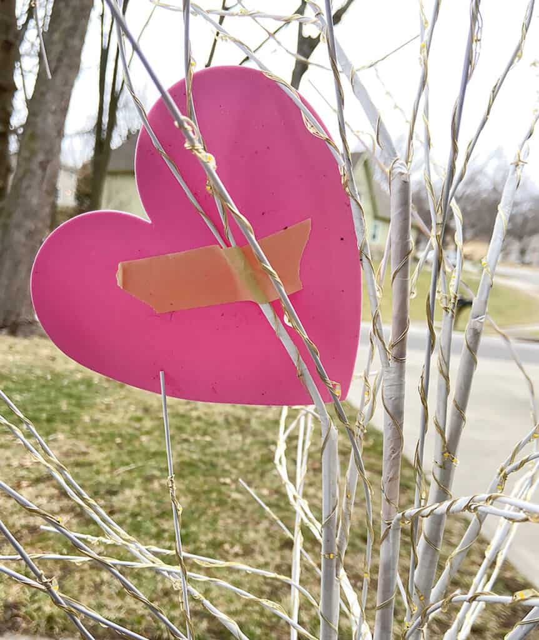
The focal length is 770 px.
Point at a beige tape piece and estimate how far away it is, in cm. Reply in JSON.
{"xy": [216, 272], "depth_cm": 50.3}
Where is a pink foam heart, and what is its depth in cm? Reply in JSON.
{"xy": [225, 330], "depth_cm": 53.9}
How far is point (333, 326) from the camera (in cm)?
53.9
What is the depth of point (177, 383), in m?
0.572
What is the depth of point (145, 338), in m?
0.553
